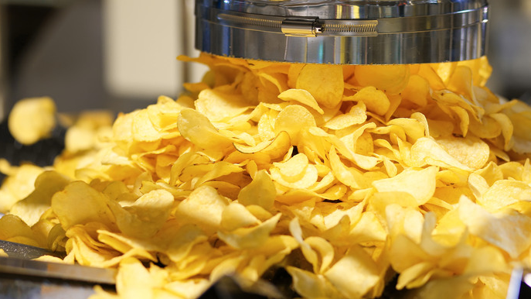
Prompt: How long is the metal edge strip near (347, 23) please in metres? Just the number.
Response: 0.257

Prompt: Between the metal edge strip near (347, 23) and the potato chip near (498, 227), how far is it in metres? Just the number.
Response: 0.222

